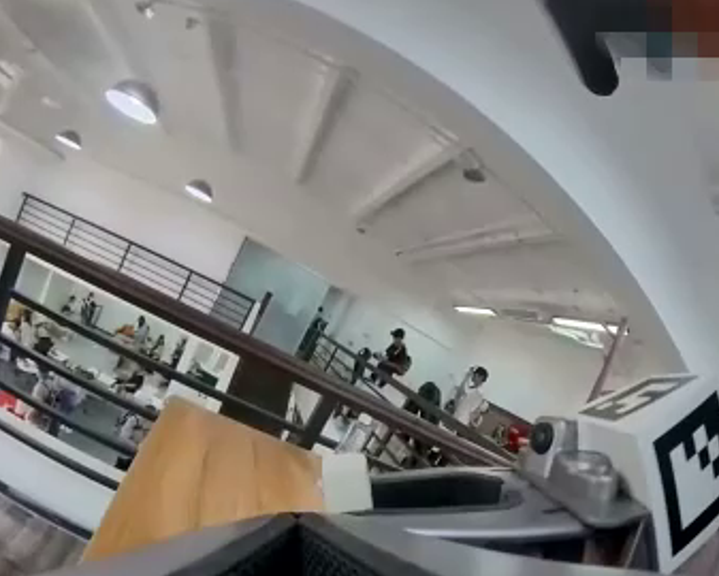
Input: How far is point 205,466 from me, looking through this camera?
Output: about 1.8 feet
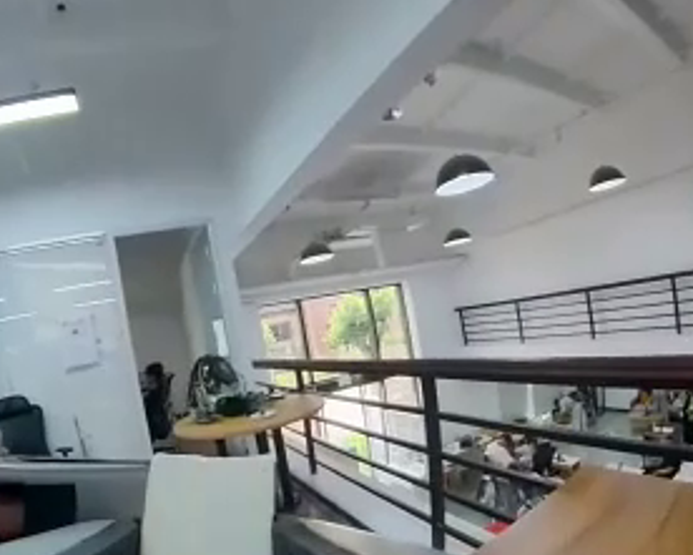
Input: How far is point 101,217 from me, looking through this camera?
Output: about 9.2 feet
